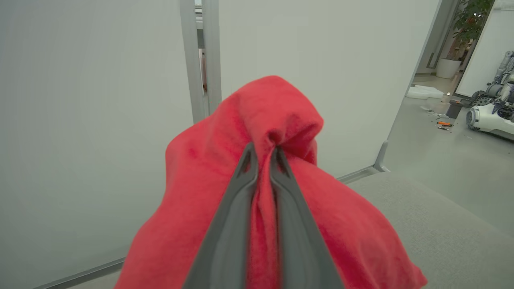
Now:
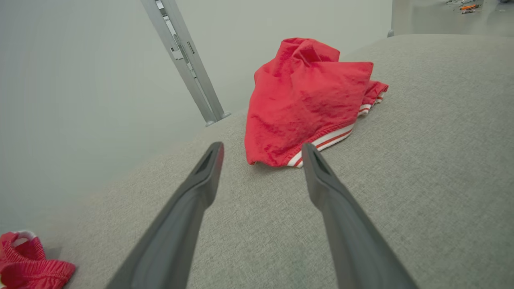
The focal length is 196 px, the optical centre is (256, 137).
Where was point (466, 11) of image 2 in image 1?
[442, 127]
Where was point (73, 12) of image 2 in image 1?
[114, 68]
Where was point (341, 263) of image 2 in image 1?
on the gripper
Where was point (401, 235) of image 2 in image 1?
out of view
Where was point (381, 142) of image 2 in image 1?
out of view
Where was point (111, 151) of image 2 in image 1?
[93, 206]
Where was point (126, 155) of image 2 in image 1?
[108, 212]
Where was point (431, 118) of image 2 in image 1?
out of view
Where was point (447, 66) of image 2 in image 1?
[452, 263]
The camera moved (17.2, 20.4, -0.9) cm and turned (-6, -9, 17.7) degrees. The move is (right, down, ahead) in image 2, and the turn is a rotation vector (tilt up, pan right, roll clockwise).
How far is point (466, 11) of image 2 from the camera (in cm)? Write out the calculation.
Same point in image 1: (442, 127)
Lens distortion: too large to triangulate
Depth by eye ≈ 155.2 cm
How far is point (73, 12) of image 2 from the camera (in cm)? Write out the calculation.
Same point in image 1: (114, 68)
Lens distortion: too large to triangulate
Depth by eye ≈ 45.0 cm
